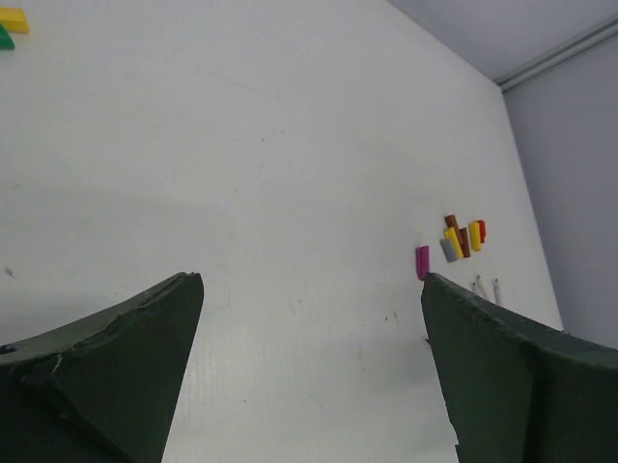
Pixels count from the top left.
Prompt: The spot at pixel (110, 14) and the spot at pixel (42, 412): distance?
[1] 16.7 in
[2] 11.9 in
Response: 2

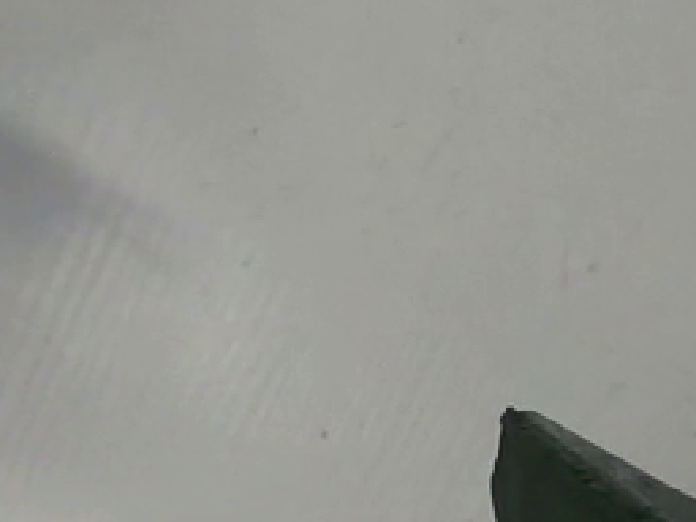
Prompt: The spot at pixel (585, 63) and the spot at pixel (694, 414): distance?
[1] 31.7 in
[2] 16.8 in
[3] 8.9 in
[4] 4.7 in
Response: 4

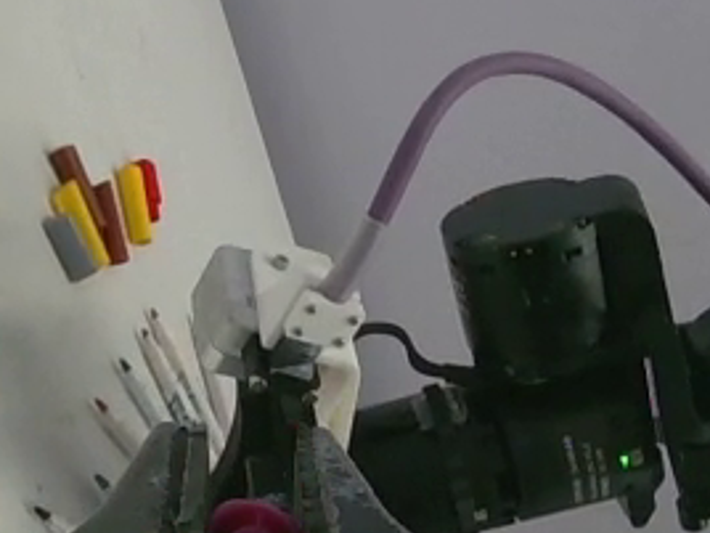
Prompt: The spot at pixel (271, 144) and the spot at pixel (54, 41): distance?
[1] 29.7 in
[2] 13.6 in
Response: 2

